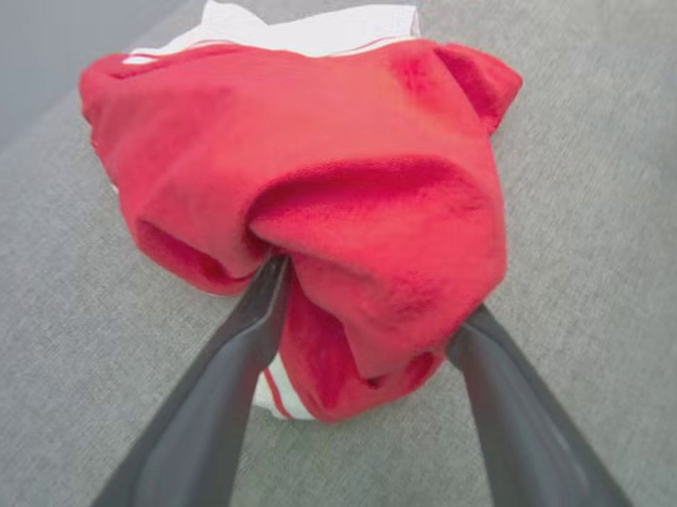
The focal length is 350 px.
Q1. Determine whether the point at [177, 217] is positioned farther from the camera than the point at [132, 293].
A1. No

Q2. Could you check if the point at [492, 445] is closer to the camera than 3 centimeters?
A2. No

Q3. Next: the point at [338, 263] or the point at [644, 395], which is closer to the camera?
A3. The point at [338, 263]

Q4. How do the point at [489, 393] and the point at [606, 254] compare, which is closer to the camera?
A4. The point at [489, 393]

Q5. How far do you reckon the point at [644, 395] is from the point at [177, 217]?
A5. 19.0 centimeters

